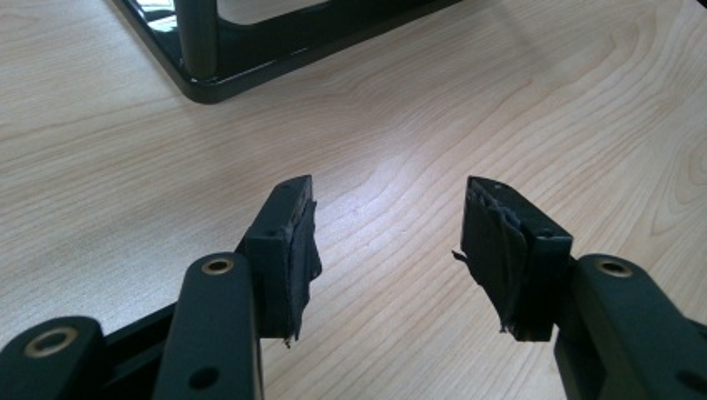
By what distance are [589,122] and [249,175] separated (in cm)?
24.3

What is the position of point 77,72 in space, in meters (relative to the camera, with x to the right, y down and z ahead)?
(-0.130, -0.060, 0.169)

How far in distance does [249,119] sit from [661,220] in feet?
0.88

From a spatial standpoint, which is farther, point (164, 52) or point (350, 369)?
point (164, 52)

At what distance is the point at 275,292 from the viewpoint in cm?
7.5

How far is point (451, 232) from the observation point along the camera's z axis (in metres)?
0.19

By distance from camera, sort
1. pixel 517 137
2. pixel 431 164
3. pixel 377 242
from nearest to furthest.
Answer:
pixel 377 242, pixel 431 164, pixel 517 137

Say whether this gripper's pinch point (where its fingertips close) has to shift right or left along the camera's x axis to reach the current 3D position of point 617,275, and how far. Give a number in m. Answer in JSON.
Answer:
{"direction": "right", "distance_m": 0.038}

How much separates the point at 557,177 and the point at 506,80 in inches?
3.07

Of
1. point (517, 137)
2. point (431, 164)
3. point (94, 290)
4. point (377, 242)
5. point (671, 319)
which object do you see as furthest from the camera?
point (517, 137)

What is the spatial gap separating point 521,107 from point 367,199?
14.0 cm

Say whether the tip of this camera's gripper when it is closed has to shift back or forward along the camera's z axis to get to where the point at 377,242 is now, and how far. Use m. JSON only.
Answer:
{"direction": "forward", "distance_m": 0.063}

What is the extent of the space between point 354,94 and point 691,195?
0.25 metres

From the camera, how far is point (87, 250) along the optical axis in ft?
0.46

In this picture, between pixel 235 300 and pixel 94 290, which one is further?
pixel 94 290

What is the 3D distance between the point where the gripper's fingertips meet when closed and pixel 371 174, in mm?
80

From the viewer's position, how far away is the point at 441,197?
0.643 feet

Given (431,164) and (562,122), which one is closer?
(431,164)

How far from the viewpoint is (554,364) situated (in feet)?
0.57

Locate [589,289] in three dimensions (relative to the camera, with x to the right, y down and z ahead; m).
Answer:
(0.041, 0.016, 0.063)

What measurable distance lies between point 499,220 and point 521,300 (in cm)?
1.8

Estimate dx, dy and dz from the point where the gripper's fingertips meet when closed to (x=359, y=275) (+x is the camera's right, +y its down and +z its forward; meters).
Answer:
(-0.007, 0.032, 0.053)

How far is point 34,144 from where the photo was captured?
0.492 feet

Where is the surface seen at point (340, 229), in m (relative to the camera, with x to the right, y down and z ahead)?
(-0.006, 0.014, 0.172)

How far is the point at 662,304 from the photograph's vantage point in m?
0.06

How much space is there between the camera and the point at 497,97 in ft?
0.80

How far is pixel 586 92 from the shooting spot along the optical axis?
0.906 feet
